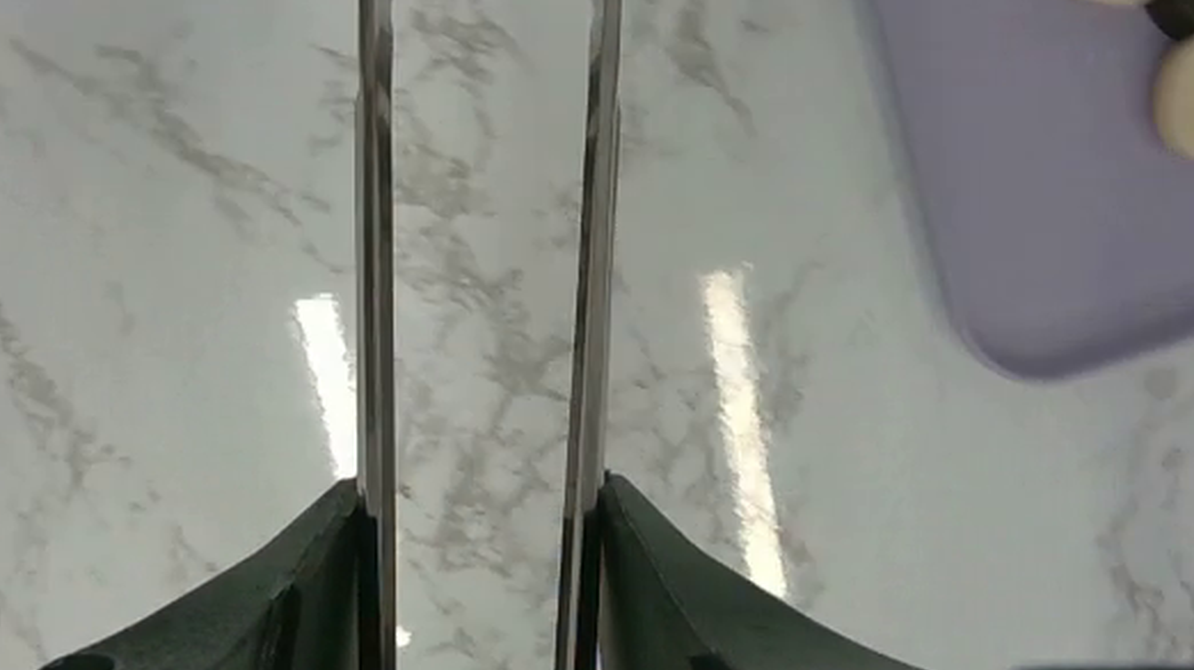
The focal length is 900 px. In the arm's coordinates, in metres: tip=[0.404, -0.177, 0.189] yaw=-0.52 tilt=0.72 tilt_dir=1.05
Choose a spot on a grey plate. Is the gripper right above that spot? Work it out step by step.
Grey plate: at (1062, 218)
Spot straight below the gripper: (482, 356)
Error right in the image ≈ 0.202 m
Error up in the image ≈ 0.049 m
Image right, in the arm's axes = (cos(yaw), sin(yaw)) = (cos(-0.52), sin(-0.52)) = (0.868, -0.497)
Image up, in the arm's axes = (-sin(yaw), cos(yaw)) = (0.497, 0.868)
Move = error right * image right + error up * image up = 0.202 * (0.868, -0.497) + 0.049 * (0.497, 0.868) = (0.200, -0.058) m
New position = tip + move = (0.404, -0.177) + (0.200, -0.058) = (0.604, -0.235) m
Distance to move = sqrt(0.200^2 + (-0.058)^2) = 0.208 m
Lined up (within 0.02 m)? 0.208 >= 0.02, so no
